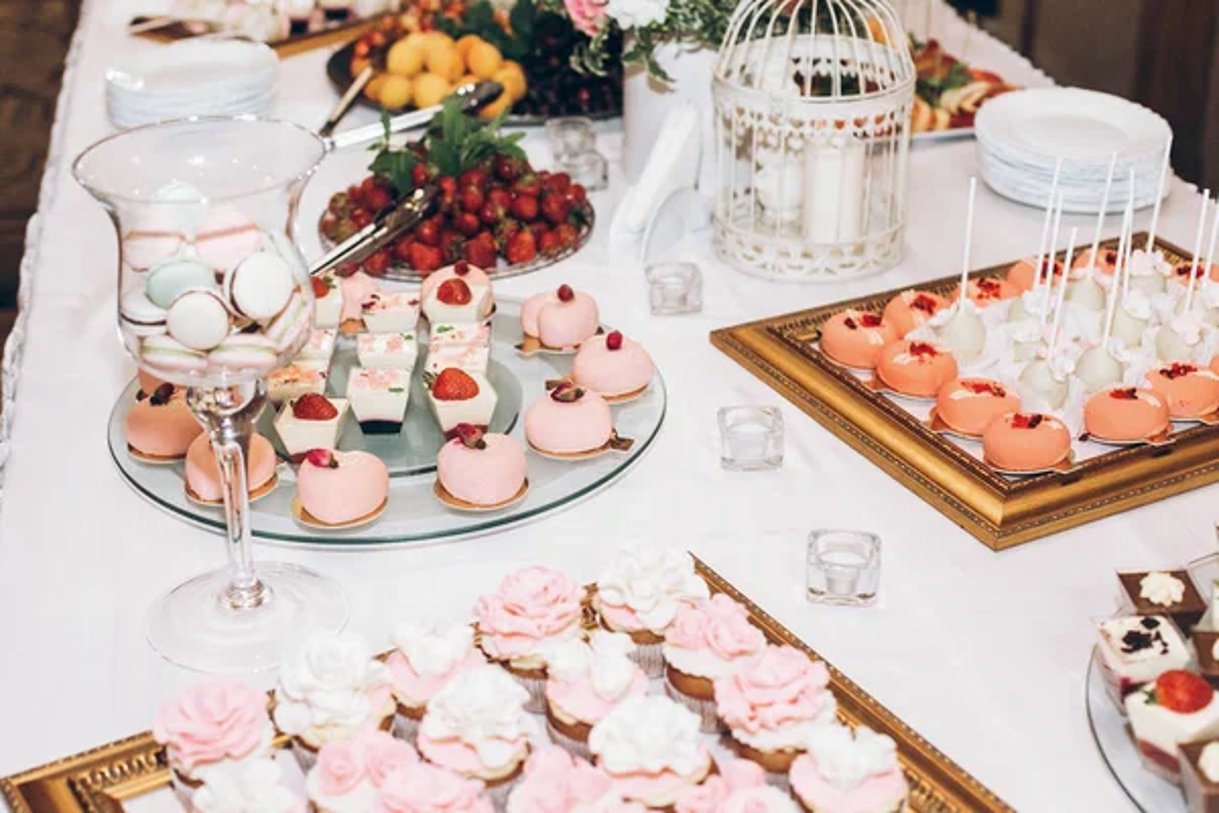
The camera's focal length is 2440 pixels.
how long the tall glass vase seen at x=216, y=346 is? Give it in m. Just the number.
0.28
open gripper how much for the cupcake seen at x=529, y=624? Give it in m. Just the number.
0.07
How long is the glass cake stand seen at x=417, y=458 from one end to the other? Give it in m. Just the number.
0.31
